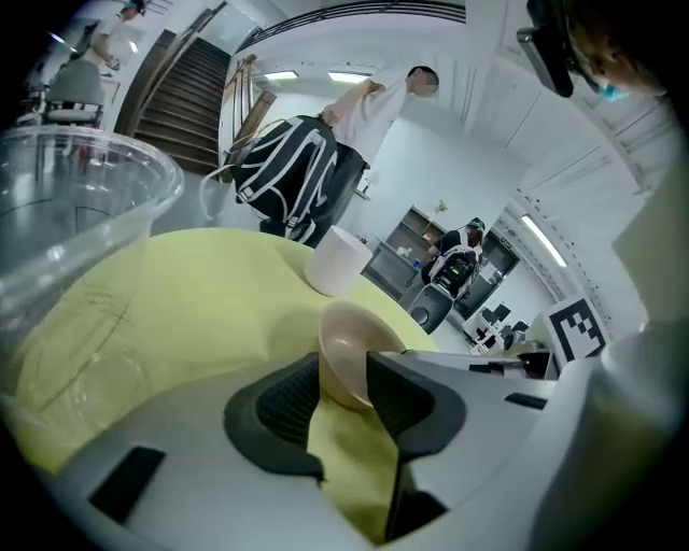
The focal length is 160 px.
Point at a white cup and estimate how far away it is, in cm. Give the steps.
Position in the image: (335, 260)
Endpoints: (314, 249), (355, 277)
Apparent size = sqrt((355 - 314)**2 + (277 - 249)**2) = 50 px
Physical size ~ 7.5 cm
Depth = focal length * physical size / apparent size = 160 * 7.5 / 50 = 24.0 cm
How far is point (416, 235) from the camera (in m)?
1.91
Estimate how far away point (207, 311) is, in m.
0.12
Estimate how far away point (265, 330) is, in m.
0.14
